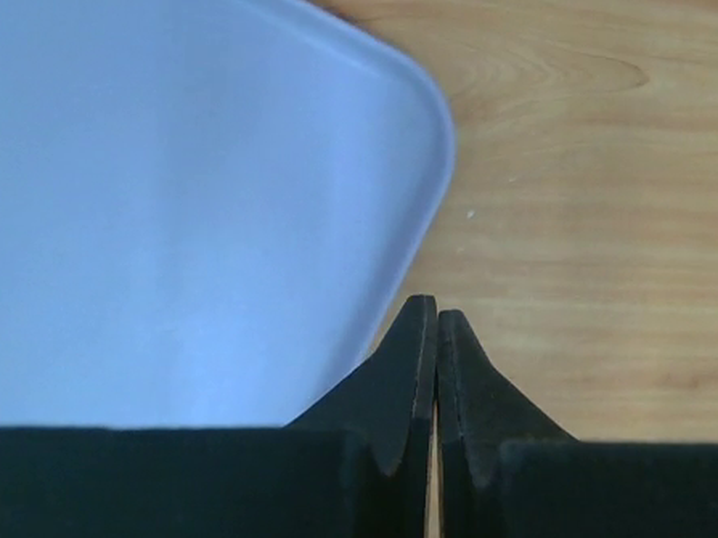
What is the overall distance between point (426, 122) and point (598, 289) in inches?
3.54

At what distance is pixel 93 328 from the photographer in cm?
24.6

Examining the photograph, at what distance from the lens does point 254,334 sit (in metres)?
0.25

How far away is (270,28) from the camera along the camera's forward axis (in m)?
0.23

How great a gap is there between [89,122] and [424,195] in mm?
112

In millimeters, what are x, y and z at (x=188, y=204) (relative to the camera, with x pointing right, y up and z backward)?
(-56, 22, -239)

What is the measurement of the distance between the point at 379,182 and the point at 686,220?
11.7cm

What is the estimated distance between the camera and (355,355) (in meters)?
0.25

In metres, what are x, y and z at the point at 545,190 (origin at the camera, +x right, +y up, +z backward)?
(0.068, 0.029, -0.245)

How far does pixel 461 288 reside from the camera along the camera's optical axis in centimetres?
25.1

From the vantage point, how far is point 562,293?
0.25 metres

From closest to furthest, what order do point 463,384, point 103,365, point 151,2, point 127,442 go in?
point 127,442 → point 463,384 → point 151,2 → point 103,365

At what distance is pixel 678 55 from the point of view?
0.24 m

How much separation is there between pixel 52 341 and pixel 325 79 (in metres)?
0.13

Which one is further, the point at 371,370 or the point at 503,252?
the point at 503,252

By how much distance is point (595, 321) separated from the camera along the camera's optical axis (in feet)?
0.83

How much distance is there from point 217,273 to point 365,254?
51 mm

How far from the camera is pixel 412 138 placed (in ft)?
0.78

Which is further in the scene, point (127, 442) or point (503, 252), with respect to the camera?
point (503, 252)

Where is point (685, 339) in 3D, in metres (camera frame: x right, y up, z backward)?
(0.126, -0.028, -0.257)

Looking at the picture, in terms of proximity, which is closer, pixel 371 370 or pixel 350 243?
pixel 371 370

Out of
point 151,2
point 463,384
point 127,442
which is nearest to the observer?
point 127,442
